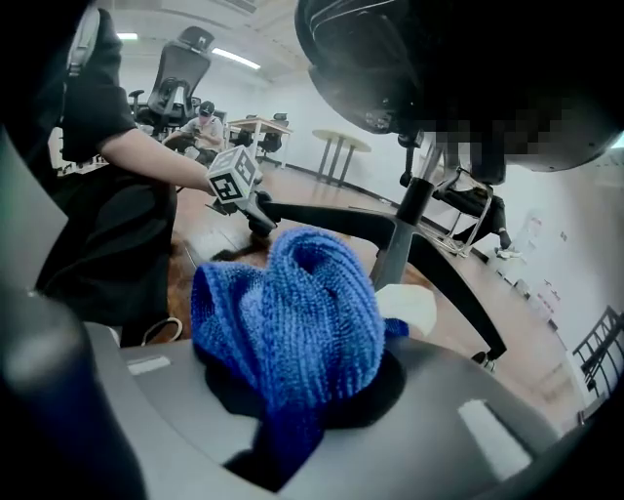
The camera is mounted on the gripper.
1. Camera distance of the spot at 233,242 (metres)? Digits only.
0.339
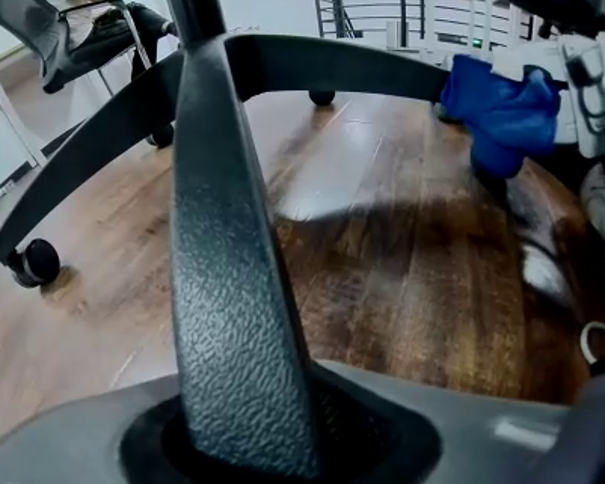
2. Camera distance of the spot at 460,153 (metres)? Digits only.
0.295
